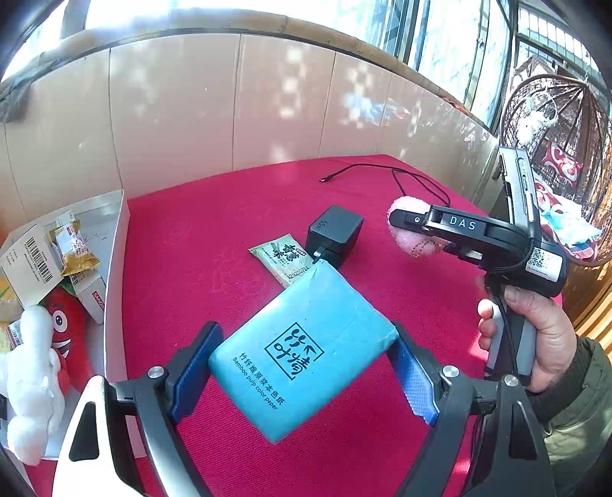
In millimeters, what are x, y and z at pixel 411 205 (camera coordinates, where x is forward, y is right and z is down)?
(227, 115, -57)

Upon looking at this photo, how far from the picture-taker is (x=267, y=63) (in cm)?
28.5

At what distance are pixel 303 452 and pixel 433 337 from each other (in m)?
0.157

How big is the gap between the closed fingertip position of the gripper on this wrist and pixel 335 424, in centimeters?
8.4

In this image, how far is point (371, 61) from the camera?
42.3 cm

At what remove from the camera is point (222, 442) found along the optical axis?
11.4cm

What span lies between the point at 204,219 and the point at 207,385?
0.203 metres

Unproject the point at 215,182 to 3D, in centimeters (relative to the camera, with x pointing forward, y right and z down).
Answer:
(35.2, -14.4, -12.5)

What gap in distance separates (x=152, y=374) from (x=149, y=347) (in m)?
0.111

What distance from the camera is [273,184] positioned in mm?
365

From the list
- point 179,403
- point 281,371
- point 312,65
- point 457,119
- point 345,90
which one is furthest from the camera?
point 457,119

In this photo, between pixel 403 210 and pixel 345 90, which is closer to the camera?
pixel 403 210

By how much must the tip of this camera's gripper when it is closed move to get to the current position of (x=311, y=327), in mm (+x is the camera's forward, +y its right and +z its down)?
(-37, 4, -7)

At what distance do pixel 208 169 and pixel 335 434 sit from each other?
0.401 m

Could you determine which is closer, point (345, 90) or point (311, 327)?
point (311, 327)

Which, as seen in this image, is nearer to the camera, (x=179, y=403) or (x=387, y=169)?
(x=179, y=403)

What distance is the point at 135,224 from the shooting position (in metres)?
0.255

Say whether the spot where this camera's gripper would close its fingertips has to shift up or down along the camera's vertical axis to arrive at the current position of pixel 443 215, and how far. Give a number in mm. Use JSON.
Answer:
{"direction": "up", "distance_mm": 68}

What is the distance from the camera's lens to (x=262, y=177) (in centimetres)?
38.1

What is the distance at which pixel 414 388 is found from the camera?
75mm

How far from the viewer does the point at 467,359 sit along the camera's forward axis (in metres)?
0.177

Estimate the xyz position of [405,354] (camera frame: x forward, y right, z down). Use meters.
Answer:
(0.088, 0.043, 0.040)

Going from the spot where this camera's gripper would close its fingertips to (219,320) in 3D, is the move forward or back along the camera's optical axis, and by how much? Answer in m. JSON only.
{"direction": "forward", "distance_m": 0.053}

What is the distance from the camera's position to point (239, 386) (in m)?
0.084

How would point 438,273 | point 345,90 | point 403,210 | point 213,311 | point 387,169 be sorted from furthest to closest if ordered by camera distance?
1. point 387,169
2. point 345,90
3. point 438,273
4. point 403,210
5. point 213,311

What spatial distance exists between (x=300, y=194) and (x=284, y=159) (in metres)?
0.139

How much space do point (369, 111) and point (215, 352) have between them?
1.937 feet
